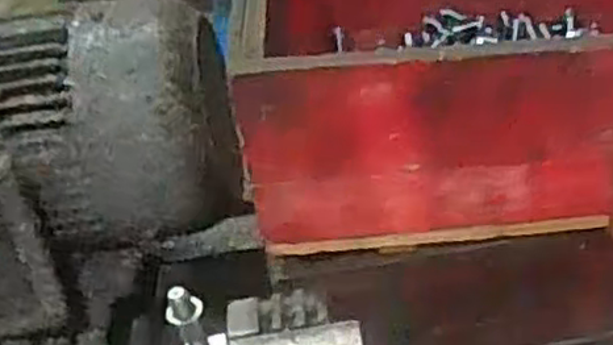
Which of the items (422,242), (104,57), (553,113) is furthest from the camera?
(104,57)

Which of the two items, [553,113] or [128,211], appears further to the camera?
[128,211]

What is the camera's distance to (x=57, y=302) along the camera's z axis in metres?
0.664

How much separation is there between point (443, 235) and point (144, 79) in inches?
9.79

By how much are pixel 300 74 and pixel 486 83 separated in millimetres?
112

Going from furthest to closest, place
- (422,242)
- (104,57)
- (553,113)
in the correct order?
(104,57) → (422,242) → (553,113)

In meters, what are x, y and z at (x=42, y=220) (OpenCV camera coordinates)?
(-0.192, 0.037, 0.670)

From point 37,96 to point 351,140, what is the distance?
9.79 inches

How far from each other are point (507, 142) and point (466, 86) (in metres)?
0.047

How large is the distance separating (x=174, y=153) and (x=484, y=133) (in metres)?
0.248

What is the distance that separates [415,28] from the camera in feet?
2.473

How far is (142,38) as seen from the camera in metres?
0.671

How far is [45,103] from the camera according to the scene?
2.171 ft

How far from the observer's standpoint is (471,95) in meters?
0.522

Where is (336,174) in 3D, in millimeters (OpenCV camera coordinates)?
(20, 2, 566)

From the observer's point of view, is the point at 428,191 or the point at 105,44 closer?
the point at 428,191

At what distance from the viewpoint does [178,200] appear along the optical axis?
692 millimetres

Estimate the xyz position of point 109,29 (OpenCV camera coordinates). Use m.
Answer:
(-0.142, -0.104, 0.677)

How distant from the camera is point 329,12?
0.745 metres

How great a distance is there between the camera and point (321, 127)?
21.49 inches

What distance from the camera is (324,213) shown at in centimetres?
58.7

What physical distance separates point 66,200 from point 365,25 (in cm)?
28.5
